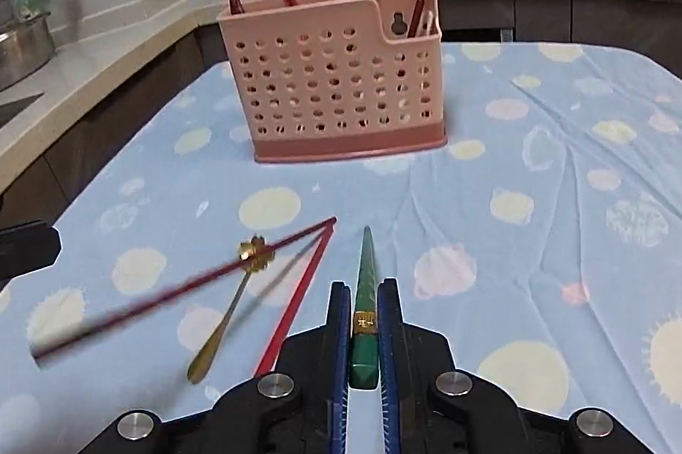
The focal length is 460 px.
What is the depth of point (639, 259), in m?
0.266
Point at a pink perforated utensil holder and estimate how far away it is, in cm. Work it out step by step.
Pixel: (337, 81)
Endpoints: (239, 97), (441, 59)
Apparent size = sqrt((441 - 239)**2 + (97 - 59)**2) = 206 px
Actual size ~ 18.0 cm
Depth = focal length * actual size / apparent size = 460 * 18.0 / 206 = 40.2 cm
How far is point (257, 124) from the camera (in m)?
0.408
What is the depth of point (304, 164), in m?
0.415
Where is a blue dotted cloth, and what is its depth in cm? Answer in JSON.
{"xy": [582, 242], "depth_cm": 28.8}
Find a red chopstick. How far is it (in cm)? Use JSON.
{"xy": [187, 286], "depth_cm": 30.6}
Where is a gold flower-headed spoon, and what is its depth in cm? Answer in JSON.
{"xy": [207, 355], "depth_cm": 25.6}
